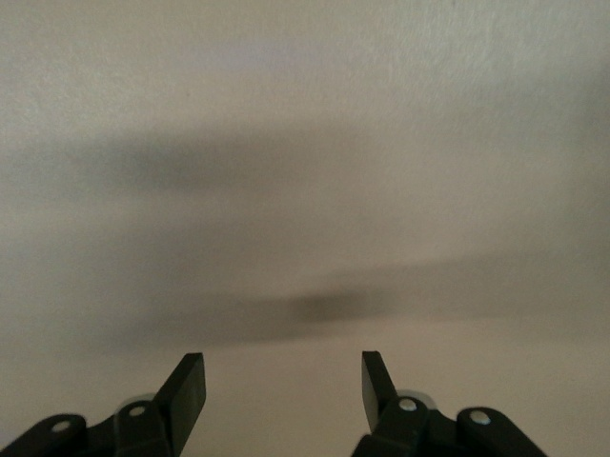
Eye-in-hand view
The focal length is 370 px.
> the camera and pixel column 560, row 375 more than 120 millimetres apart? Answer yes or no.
yes
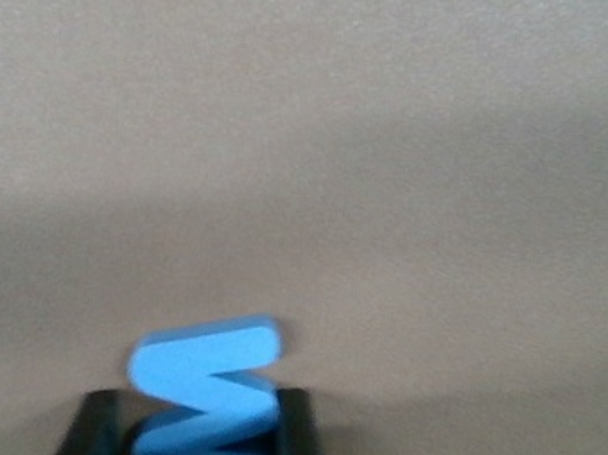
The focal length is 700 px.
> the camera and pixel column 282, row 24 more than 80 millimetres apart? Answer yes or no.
yes
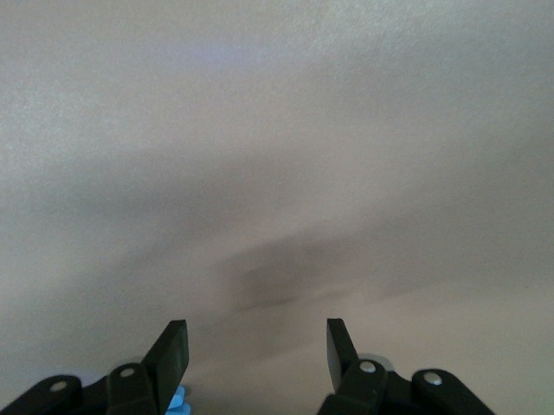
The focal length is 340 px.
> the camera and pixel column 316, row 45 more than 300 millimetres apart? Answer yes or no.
no
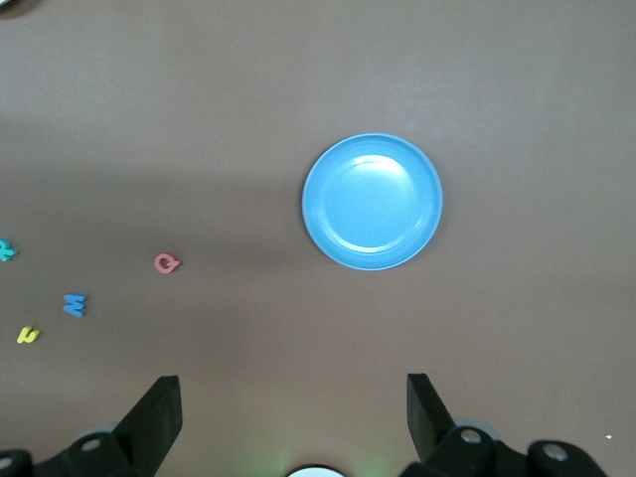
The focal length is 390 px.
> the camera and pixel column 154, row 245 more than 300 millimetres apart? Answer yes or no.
yes
